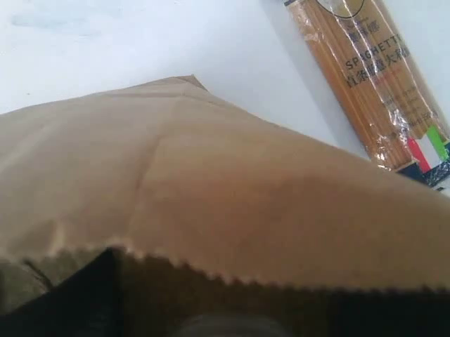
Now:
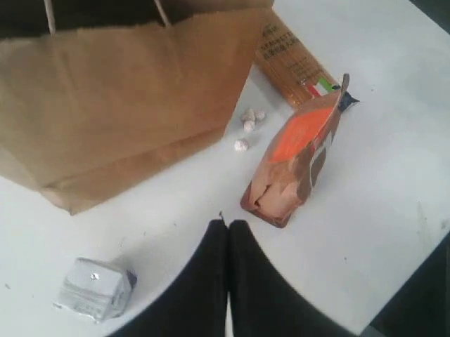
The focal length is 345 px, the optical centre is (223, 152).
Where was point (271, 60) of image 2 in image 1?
[358, 87]
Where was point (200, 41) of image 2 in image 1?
out of view
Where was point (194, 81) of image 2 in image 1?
out of view
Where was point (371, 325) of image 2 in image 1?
out of view
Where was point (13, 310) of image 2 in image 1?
out of view
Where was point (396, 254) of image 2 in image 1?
out of view
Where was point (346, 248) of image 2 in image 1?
out of view
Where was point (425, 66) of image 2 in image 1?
out of view
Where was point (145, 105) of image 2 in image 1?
out of view
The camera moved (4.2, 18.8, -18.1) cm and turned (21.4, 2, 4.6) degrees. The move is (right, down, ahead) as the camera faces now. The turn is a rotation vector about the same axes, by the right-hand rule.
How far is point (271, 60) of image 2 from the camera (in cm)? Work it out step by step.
In image 1: (358, 87)
Lens distortion: small
With the camera's turn undone = (358, 87) rotated by (-21.4, -2, -4.6) degrees = (343, 207)
Shift in y = 207 − 60 = 147 px
Pixels from centre = 207 − 152 = 55 px
Depth = (focal length × move down − pixels from centre × move ahead) / shift = (345 × 18.8 − 55 × (-18.1)) / 147 = (6486 − (-995.5)) / 147 = 7481.5 / 147 = 50.9 cm
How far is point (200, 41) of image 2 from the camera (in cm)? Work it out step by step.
In image 1: out of view, so can't triangulate
Depth by eye ≈ 25.8 cm
